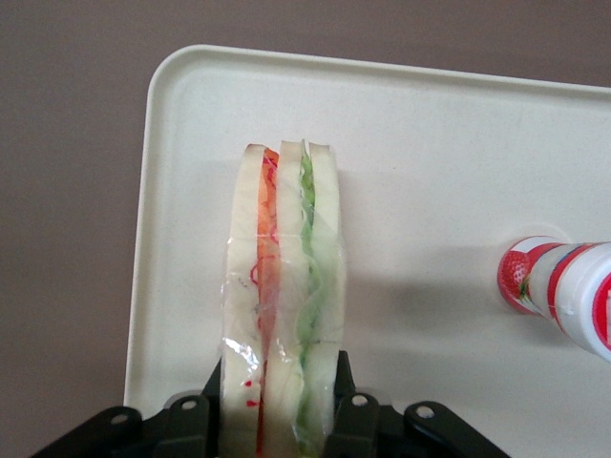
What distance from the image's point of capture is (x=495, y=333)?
23.6 cm

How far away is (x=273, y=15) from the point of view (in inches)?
9.16

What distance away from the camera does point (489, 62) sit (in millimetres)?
231

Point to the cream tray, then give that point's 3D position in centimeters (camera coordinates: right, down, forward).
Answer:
(430, 161), at (7.6, -4.6, 23.2)

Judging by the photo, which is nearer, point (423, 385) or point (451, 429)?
point (451, 429)

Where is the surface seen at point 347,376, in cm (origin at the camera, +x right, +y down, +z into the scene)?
(1.4, 5.2, 13.4)

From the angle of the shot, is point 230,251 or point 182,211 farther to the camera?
point 182,211

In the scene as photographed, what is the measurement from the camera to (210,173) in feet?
0.78

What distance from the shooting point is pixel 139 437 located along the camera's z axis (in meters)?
0.10

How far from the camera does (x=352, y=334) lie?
9.31 inches

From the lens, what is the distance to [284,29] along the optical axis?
233mm

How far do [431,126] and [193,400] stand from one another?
20.1cm

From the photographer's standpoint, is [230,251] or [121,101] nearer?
[230,251]

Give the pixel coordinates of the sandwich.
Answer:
[284, 286]

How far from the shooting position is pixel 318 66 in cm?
22.7

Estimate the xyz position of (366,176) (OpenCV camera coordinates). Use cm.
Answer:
(3.6, -3.7, 23.3)

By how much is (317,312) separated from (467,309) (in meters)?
0.14

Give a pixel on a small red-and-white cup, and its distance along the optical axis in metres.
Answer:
(563,292), 0.169 metres

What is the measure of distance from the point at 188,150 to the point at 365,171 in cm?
11.3

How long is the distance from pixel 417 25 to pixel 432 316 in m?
0.18
